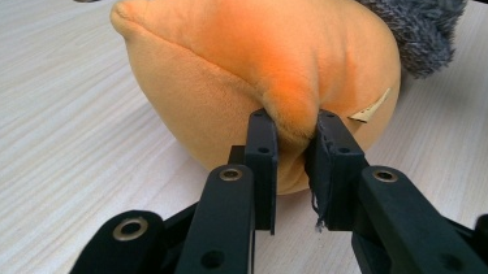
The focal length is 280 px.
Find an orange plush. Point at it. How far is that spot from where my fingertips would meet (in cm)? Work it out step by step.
Where the fingertips would meet: pixel (292, 136), depth ≈ 11.4 cm
Orange plush: pixel (250, 40), depth ≈ 9.5 cm
Forward = object depth − fingertip depth = 9.5 − 11.4 = -1.9 cm
Right of the fingertips ≈ -1.6 cm
Down from the fingertips ≈ -3.3 cm
Total distance = √(forward² + right² + down²) = √((-1.9)² + (-1.6)² + (-3.3)²) = 4.1 cm
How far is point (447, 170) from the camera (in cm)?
17.2
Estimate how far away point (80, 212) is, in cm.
15.4
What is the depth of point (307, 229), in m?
0.149
